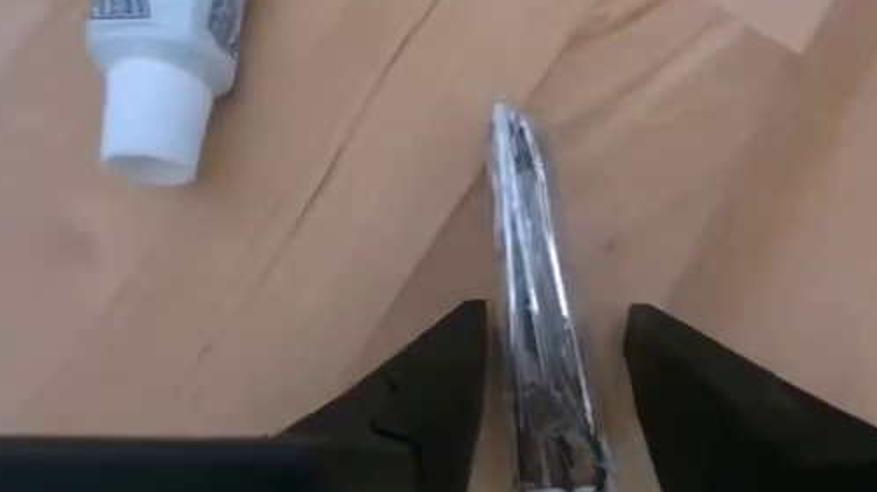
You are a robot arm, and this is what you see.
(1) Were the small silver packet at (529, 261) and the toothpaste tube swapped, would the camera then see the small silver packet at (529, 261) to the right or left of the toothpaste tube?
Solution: Left
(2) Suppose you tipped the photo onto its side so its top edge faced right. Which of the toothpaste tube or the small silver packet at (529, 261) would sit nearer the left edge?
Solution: The small silver packet
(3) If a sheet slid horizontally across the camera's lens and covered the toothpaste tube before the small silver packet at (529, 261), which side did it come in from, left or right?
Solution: Left
